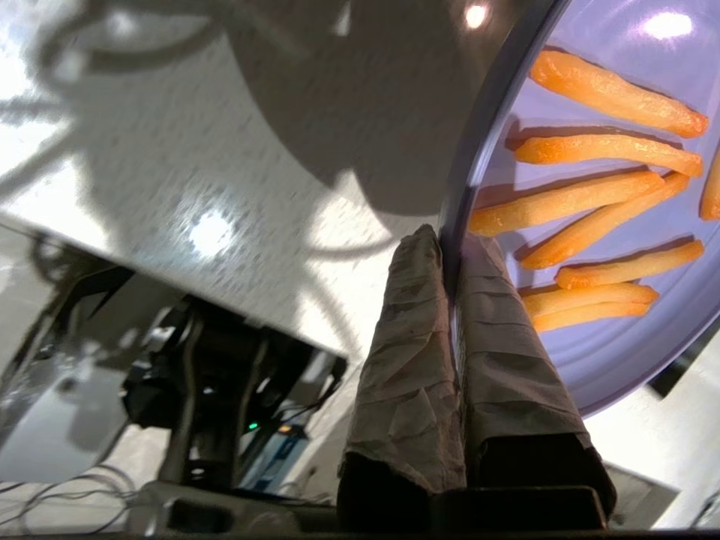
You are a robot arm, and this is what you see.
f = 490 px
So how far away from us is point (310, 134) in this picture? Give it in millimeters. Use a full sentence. The distance from the camera to point (310, 134) is 205 millimeters.
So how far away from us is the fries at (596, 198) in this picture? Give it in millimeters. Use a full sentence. The distance from the camera to the fries at (596, 198) is 156 millimeters.
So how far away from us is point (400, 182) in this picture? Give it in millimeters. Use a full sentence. The distance from the camera to point (400, 182) is 236 millimeters.
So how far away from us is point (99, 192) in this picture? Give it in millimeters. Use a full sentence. The distance from the camera to point (99, 192) is 172 millimeters.
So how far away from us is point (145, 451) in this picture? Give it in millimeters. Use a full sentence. The distance from the camera to point (145, 451) is 1224 millimeters.
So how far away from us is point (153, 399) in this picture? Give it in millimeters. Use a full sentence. The distance from the camera to point (153, 399) is 986 millimeters.
